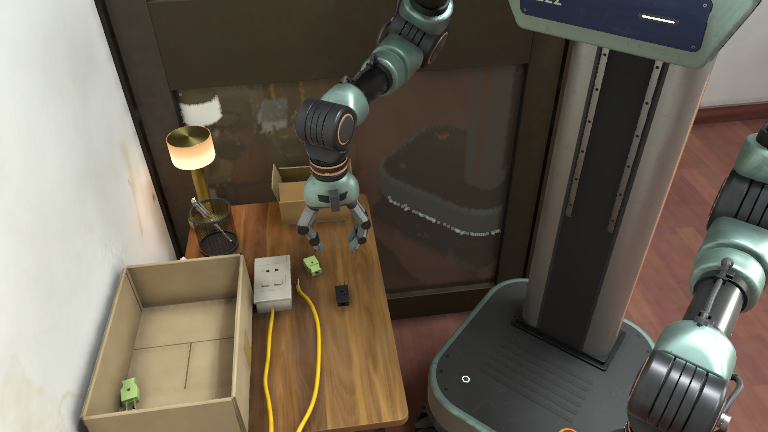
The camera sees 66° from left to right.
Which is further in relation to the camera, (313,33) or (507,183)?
(507,183)

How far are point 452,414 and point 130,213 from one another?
0.760 meters

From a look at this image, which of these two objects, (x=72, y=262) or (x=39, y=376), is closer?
(x=39, y=376)

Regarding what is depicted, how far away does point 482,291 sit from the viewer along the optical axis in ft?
5.584

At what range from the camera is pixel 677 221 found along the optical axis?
6.785 feet

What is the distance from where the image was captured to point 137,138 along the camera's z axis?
123.8cm

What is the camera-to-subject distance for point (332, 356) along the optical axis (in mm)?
1022

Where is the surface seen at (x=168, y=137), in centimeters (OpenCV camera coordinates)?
(-43.3, -15.8, 118.8)

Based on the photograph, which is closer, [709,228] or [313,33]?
[709,228]

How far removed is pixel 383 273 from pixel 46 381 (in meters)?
0.974

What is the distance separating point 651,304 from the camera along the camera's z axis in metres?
1.769

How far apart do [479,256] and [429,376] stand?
45.4cm

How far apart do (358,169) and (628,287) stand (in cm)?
64.3

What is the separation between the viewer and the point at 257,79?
3.964 feet

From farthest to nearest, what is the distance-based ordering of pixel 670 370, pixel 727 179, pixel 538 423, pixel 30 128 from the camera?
pixel 538 423 → pixel 30 128 → pixel 727 179 → pixel 670 370

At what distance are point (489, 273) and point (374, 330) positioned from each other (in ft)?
2.297

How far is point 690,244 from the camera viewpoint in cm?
197.4

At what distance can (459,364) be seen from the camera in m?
1.308

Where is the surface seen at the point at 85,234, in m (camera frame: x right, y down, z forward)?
(-0.466, 0.029, 0.924)

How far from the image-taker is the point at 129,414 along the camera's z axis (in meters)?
0.819

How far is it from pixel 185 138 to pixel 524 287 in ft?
2.873

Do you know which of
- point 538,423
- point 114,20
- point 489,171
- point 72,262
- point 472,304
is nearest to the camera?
point 72,262

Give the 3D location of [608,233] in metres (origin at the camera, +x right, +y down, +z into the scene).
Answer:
(0.420, 0.033, 1.107)
